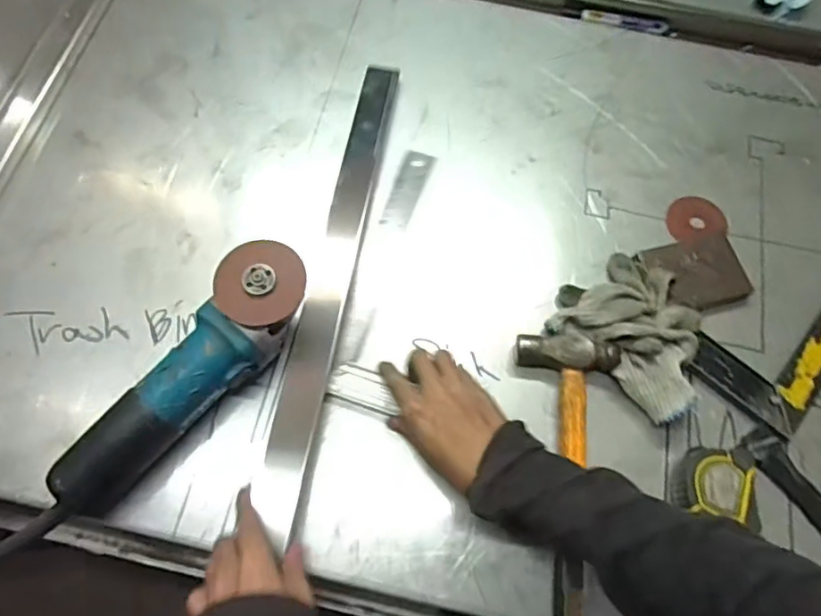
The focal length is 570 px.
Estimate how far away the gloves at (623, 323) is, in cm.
56.7
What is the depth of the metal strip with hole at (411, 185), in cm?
65.6
